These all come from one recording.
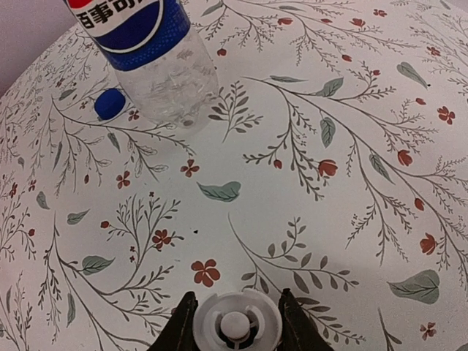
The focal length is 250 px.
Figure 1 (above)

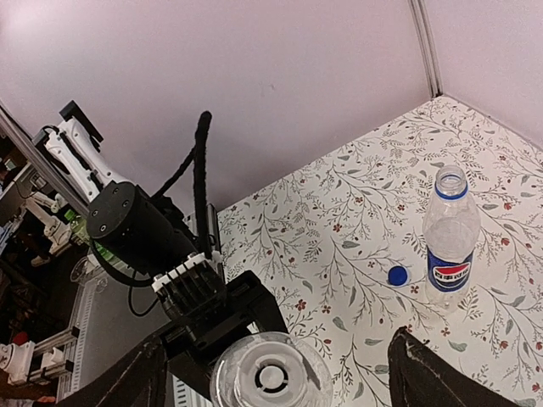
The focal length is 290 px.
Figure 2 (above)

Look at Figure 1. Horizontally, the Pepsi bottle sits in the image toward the left.
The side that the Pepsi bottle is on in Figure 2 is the right.
